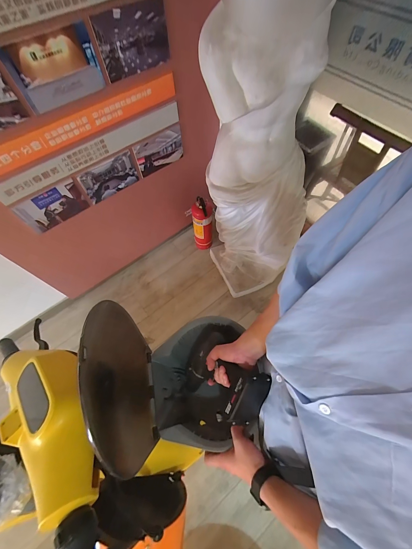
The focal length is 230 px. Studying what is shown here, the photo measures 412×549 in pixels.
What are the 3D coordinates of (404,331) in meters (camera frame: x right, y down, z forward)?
(0.191, 0.055, 0.223)

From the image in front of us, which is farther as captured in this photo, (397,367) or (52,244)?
(52,244)

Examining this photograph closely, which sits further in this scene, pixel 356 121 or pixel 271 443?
pixel 356 121

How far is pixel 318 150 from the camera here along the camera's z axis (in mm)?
1422

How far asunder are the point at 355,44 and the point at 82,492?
1.57 m

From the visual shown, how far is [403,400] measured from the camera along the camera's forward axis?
21.9 cm

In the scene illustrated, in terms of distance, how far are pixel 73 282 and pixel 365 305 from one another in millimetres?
1527

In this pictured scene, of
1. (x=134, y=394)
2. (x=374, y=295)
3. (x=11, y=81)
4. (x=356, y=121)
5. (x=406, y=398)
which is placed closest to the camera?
(x=406, y=398)

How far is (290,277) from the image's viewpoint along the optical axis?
411mm

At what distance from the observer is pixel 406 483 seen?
231mm

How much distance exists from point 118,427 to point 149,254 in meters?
1.37

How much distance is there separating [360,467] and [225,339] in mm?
377

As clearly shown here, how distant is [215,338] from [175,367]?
181 millimetres

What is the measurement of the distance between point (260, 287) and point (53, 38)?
4.680 ft

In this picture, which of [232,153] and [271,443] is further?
[232,153]

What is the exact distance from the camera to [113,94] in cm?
83.0

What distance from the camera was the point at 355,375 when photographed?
0.27 m

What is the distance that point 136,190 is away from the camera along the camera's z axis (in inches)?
49.21

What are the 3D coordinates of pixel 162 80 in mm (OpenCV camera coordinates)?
(-168, -751, 901)

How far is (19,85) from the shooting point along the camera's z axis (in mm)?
660

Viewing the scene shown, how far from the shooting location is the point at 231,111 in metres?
0.64

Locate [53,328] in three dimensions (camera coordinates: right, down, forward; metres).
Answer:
(-0.962, 0.343, 1.469)

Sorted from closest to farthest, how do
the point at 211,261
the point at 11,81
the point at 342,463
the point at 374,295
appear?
the point at 374,295 → the point at 342,463 → the point at 11,81 → the point at 211,261
